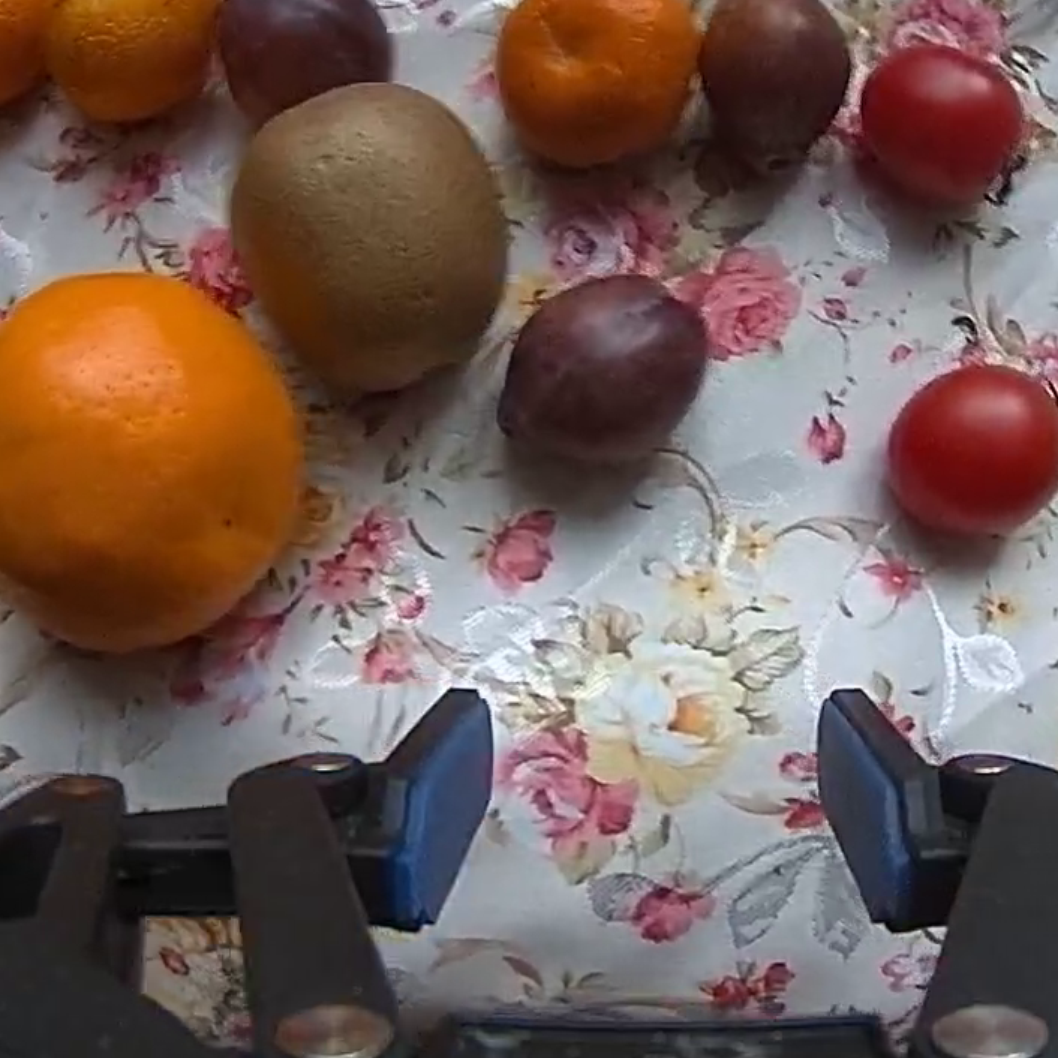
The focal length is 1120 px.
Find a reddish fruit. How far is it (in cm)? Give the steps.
Location: (976, 441)
Endpoints: (977, 366), (977, 535)
Apparent span = 535 − 366 = 169 px
Real span ≈ 3.2 cm
Depth = focal length × real span ÷ apparent span = 1120 × 3.2 ÷ 169 = 21.2 cm
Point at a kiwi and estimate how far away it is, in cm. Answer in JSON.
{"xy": [367, 218], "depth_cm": 18.2}
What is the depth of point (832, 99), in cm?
21.6
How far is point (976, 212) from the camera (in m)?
0.237
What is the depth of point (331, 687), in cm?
19.4
